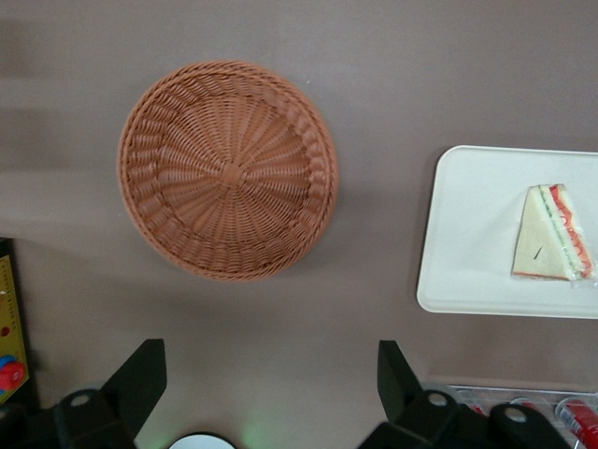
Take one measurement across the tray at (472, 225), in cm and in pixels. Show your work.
Physical size ≈ 26.9 cm
Edges: (506, 314), (513, 148)
Size in the image = √((513 - 506)² + (314 - 148)²) = 166 px
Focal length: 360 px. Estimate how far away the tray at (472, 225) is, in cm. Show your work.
Depth = focal length · physical size / size in the image = 360 · 26.9 / 166 = 58.3 cm
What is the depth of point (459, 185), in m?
0.53
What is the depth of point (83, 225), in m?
0.56
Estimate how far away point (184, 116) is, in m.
0.50
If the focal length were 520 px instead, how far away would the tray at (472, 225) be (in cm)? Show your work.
Depth = focal length · physical size / size in the image = 520 · 26.9 / 166 = 84.3 cm
